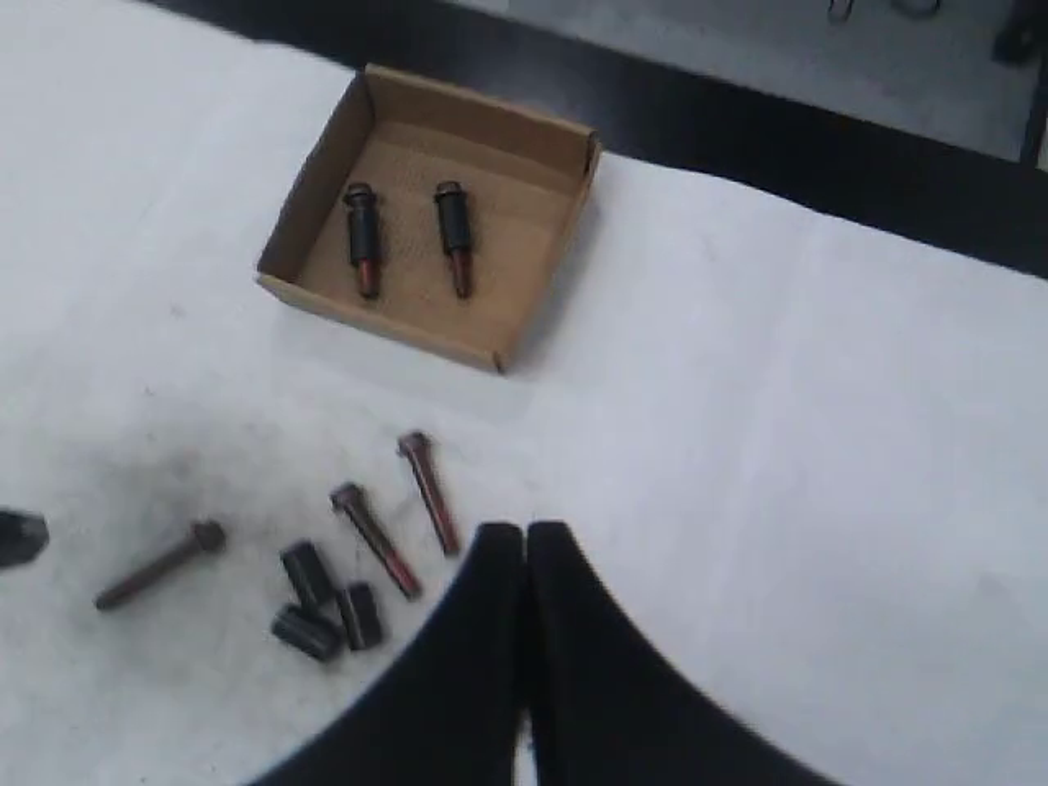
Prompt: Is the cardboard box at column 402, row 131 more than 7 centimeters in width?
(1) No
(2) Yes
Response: 2

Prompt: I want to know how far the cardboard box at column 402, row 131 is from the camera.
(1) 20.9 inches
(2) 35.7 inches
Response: 1

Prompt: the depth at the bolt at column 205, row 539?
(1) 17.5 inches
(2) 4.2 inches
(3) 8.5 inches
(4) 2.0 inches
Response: 1

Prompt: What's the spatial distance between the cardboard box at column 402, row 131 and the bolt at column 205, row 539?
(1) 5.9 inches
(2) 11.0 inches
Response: 2

